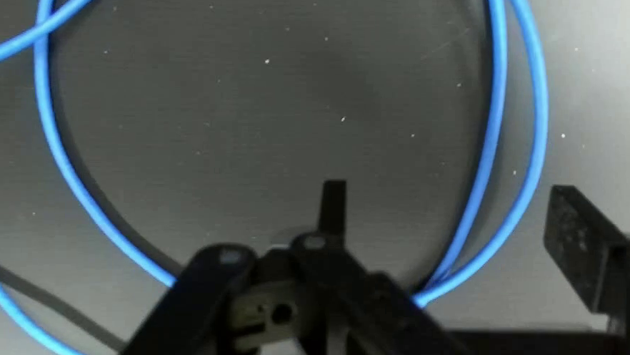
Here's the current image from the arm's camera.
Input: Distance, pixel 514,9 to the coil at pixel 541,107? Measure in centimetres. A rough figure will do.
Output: I'd say 5 centimetres.
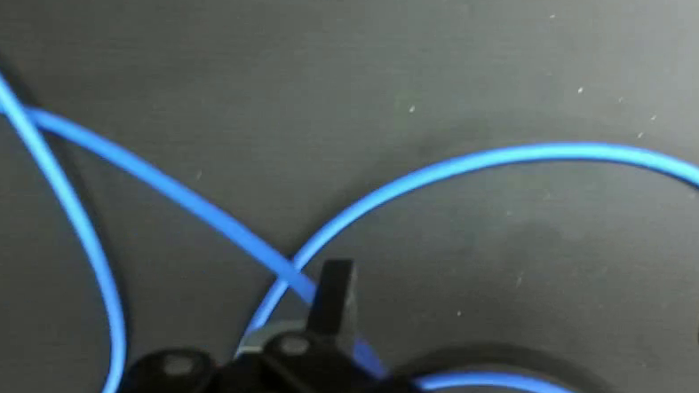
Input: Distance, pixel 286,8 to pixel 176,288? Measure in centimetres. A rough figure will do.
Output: I'd say 13 centimetres.
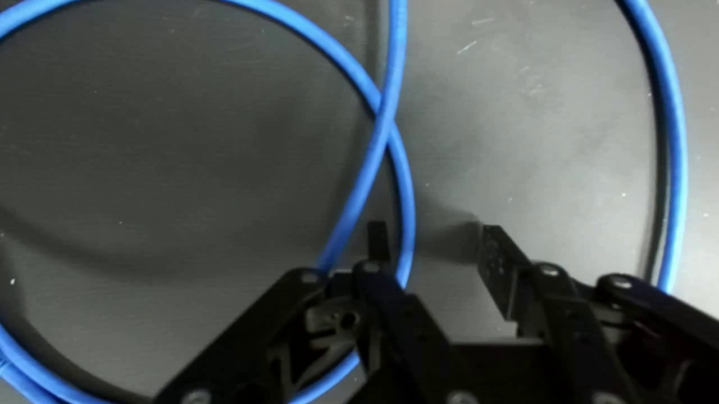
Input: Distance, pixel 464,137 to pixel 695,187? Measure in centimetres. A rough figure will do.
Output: I'd say 10 centimetres.
